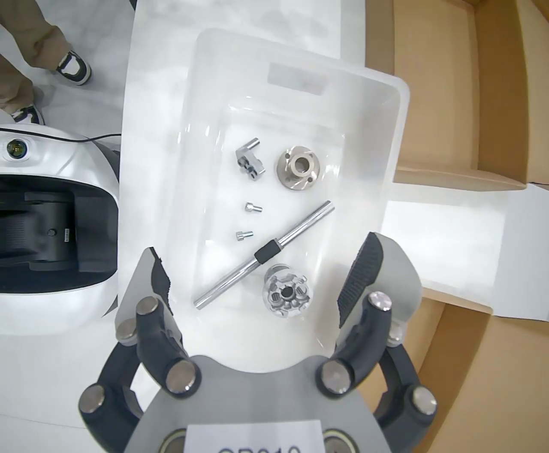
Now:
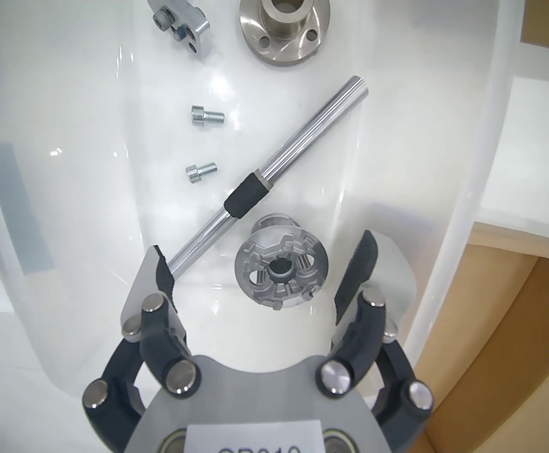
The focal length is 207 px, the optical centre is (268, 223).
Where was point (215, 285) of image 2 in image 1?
[236, 311]
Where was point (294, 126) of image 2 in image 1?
[297, 219]
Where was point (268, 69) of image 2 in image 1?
[288, 191]
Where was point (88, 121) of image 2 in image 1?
[186, 200]
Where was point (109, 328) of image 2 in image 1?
hidden
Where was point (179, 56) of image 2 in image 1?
[245, 178]
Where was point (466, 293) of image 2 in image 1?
hidden
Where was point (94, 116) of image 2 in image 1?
[191, 198]
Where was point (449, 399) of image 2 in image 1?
hidden
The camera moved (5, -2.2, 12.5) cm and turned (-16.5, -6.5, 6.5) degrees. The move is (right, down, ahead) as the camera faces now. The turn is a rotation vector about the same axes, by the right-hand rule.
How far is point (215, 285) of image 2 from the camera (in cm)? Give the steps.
Same point in image 1: (236, 311)
Lens distortion: small
Without the rotation = (236, 311) rotated by (16.5, 6.5, -6.5) degrees = (267, 248)
Shift in x = 267 - 215 = 52 px
Pixels from centre = 267 - 268 = -1 px
Depth = (focal length · move right - pixels from centre · move ahead) / shift = (207 · 5 - (-1) · 12.5) / 52 = (1035 - (-12.5)) / 52 = 1047.5 / 52 = 20.1 cm
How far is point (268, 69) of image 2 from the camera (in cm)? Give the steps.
Same point in image 1: (288, 191)
Lens distortion: too large to triangulate
Estimated depth ≈ 14.2 cm
